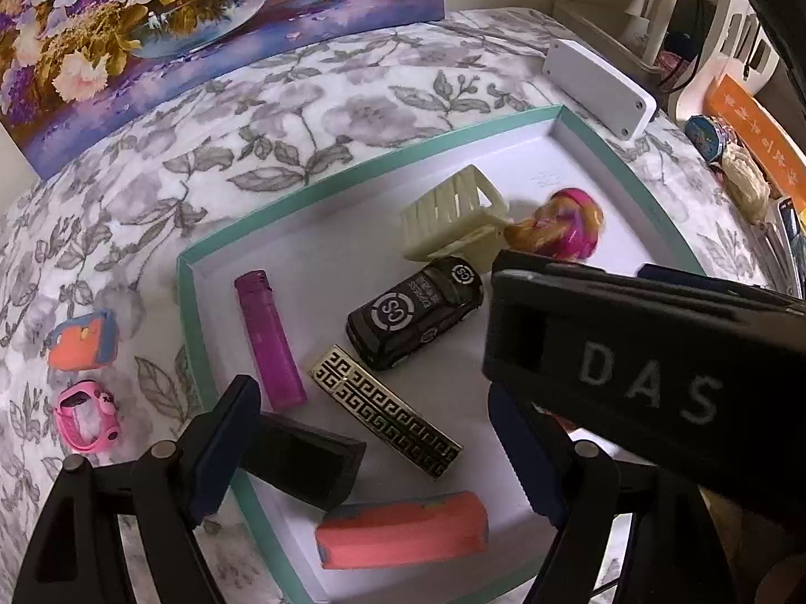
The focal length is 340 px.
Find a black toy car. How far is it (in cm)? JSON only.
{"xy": [418, 309], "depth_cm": 15.4}
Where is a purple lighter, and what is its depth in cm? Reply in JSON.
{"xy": [275, 362], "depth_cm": 16.9}
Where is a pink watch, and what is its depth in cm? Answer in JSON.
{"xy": [88, 385], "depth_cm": 16.5}
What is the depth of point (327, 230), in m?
0.21
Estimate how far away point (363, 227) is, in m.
0.20
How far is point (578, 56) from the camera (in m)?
0.22
